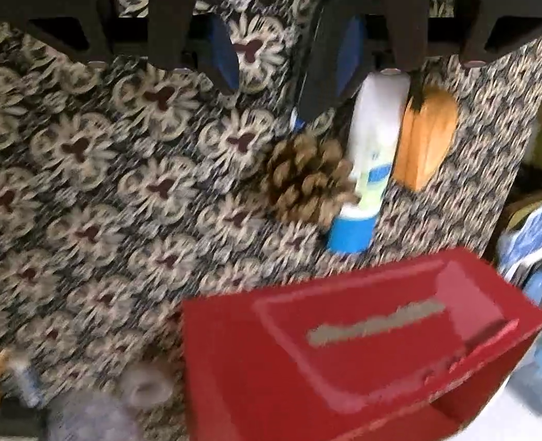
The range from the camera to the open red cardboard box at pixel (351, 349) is 230 millimeters.
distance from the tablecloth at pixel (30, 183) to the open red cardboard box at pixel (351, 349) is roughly 206 millimeters
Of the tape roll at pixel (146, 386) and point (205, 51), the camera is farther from the tape roll at pixel (146, 386).
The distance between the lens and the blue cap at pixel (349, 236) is 252 millimeters.
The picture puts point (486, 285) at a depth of 307 millimeters.
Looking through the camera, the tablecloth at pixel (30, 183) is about 166 millimeters away.
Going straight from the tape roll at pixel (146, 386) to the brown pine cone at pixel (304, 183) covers 207 millimeters.
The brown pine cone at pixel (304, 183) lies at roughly 194 millimeters from the camera.
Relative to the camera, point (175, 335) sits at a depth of 266 millimeters.
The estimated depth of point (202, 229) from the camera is 226 millimeters.
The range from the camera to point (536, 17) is 57 millimeters.
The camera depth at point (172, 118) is 182 millimeters.
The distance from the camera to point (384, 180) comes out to 239 millimeters.
